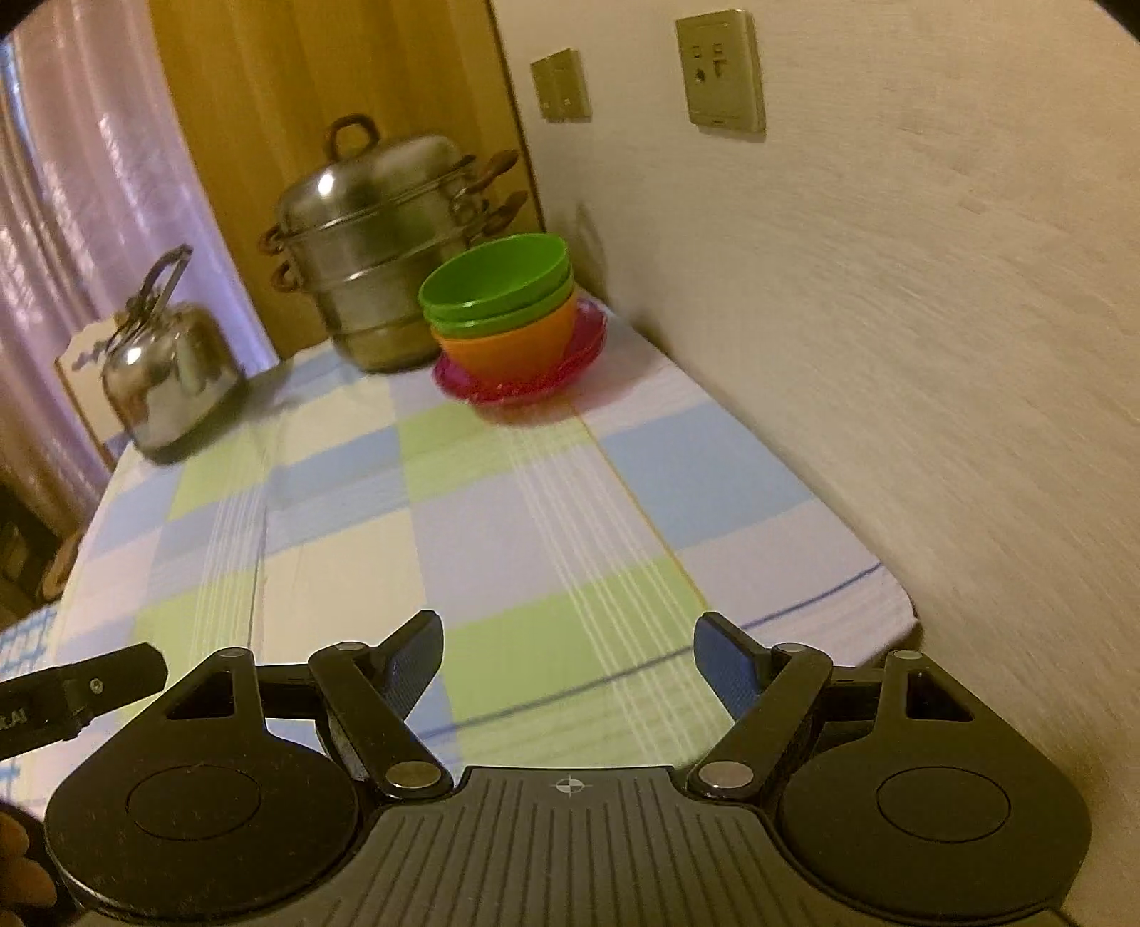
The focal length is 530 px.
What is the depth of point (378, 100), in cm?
60.9
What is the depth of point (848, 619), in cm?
29.2
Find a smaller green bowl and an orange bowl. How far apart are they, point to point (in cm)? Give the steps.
Smaller green bowl: pixel (504, 323), depth ≈ 44.9 cm
Orange bowl: pixel (516, 355), depth ≈ 47.4 cm
Difference in the image plane ≈ 2.5 cm
Depth difference = 47.4 - 44.9 = 2.5 cm
Straight-line distance = sqrt(difference in the image plane^2 + depth difference^2) = sqrt(2.5^2 + 2.5^2) = 3.5 cm
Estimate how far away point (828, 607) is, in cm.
30.2
